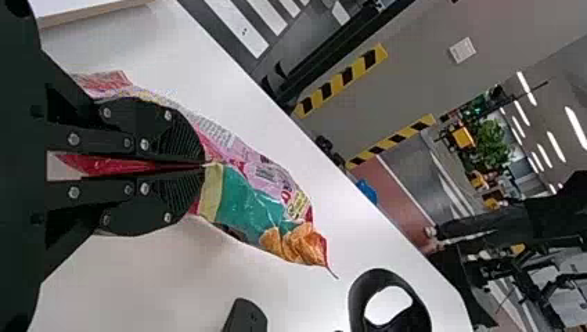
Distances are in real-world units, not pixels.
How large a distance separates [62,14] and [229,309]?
0.336 m

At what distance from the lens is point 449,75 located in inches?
78.57

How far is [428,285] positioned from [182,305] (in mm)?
668

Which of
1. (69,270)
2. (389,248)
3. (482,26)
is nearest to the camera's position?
(69,270)

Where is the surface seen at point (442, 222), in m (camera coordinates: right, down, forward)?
(2.185, 0.871, 4.542)

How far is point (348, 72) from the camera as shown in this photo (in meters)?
2.113

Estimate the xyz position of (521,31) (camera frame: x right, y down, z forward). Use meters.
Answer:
(1.334, -0.801, 1.783)

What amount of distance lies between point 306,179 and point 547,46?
2090mm

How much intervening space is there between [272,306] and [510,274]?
2948 millimetres

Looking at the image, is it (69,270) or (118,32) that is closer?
(69,270)

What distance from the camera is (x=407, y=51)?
196.7 cm

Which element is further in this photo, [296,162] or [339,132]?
[339,132]

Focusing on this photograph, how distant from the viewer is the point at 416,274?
28.71 inches

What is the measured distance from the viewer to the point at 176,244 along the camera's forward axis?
0.309 m

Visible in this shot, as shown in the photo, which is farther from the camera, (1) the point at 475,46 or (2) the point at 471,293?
(2) the point at 471,293

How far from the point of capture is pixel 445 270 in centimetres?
279.8

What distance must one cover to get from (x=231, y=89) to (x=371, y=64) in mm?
1750

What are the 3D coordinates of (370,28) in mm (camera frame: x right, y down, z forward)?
(299, -567, 1243)

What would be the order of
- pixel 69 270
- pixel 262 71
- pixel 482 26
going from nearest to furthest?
pixel 69 270 → pixel 482 26 → pixel 262 71

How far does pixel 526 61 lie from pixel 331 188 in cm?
198.8

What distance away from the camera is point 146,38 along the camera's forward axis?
0.404m

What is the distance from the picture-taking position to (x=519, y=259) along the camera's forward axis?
2474 mm

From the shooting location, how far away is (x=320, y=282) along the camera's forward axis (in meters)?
0.436
